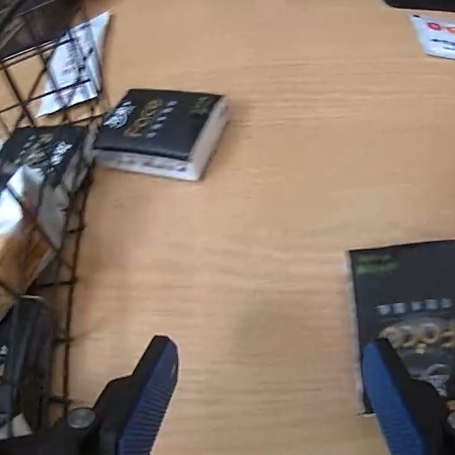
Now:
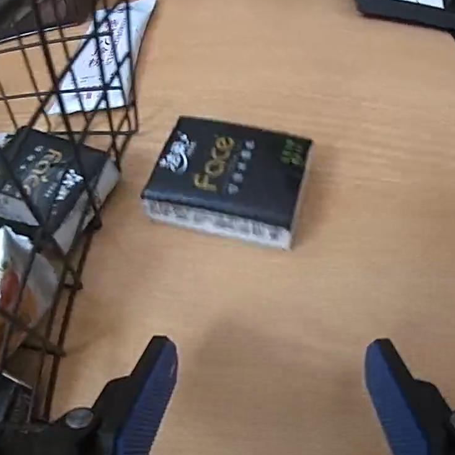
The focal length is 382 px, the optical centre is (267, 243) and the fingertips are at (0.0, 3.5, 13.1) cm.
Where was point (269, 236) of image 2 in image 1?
[183, 167]
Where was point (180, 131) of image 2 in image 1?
[127, 99]
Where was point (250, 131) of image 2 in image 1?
[179, 94]
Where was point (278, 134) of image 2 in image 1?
[200, 93]
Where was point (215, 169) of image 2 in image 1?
[142, 122]
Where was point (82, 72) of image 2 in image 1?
[59, 80]
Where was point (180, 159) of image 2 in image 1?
[121, 119]
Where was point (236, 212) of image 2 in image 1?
[154, 153]
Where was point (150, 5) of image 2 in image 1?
[105, 20]
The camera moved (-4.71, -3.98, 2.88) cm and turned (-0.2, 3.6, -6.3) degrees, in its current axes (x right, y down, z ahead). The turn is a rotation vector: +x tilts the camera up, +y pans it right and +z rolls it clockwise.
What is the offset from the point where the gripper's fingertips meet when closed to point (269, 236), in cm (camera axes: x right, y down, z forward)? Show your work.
Match in image 1: (183, 167)
Lens distortion: small
Without the rotation = (183, 167) rotated by (0.2, -3.6, 6.3) degrees = (167, 154)
Parallax in x = 167 - 269 = -102 px
Pixels from centre = 167 - 267 = -100 px
Depth = (focal length * move right - pixels from centre * move ahead) / parallax = (382 * (-4.71) - (-100) * 2.88) / (-102) = (-1799.22 - (-288)) / (-102) = -1511.22 / (-102) = 14.8 cm
Right of the camera = (x - centre x) * depth / focal length = (269 - 267) * 14.8 / 382 = 0.1 cm
Down from the camera = (y - centre y) * depth / focal length = (236 - 243) * 14.8 / 382 = -0.3 cm
From the fingertips = (right, down, depth) - fingertips = (0.1, -0.3, 14.8) - (0.0, 3.5, 13.1) = (0.1, -3.8, 1.7) cm
Would the fingertips close on that exact spot? no
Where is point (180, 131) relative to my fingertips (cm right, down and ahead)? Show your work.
Match in image 1: (127, 99)
Lens distortion: too large to triangulate
Depth by eye: about 16.1 cm
Right of the camera: about -3.9 cm
Down from the camera: about -5.0 cm
From the fingertips = (right, down, depth) - fingertips = (-3.9, -5.0, 16.1) - (0.0, 3.5, 13.1) = (-3.9, -8.5, 3.0) cm
Would the fingertips close on that exact spot? no
